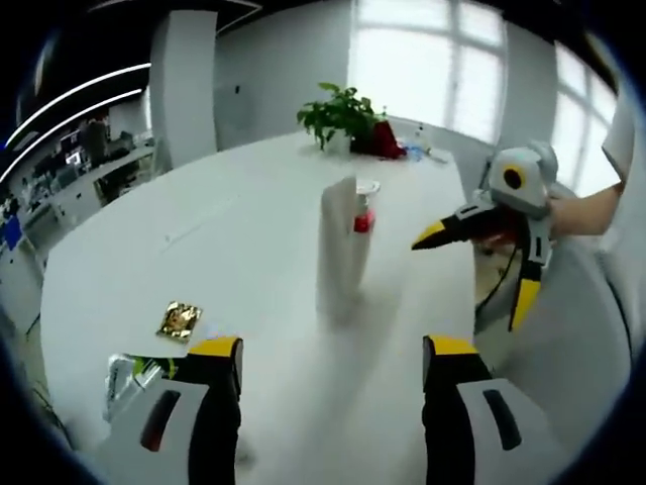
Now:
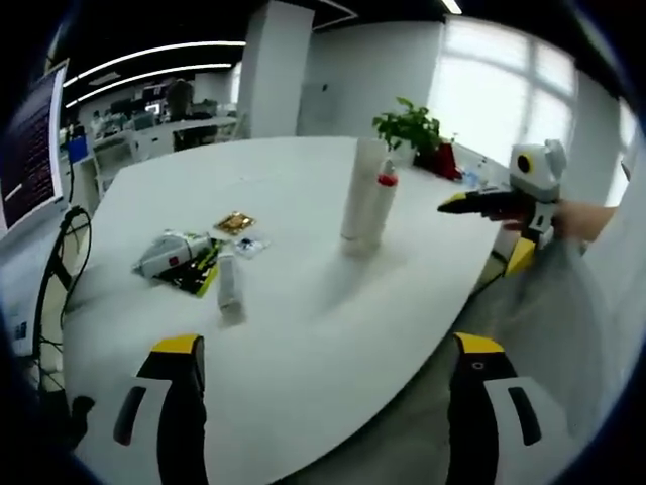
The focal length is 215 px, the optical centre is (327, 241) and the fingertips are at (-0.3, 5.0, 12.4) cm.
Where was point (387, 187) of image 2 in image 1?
[364, 234]
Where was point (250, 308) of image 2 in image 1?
[255, 447]
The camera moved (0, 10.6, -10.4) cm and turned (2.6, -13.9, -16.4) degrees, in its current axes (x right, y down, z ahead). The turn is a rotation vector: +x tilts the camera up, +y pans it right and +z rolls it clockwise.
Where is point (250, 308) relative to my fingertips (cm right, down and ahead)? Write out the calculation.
Match in image 1: (255, 447)
Lens distortion: too large to triangulate
Estimated depth ~ 24.8 cm
Right of the camera ~ -9.6 cm
Down from the camera ~ 8.4 cm
From the fingertips = (right, down, depth) - fingertips = (-9.6, 8.4, 24.8) - (-0.3, 5.0, 12.4) = (-9.3, 3.4, 12.4) cm
Between the fingers? no
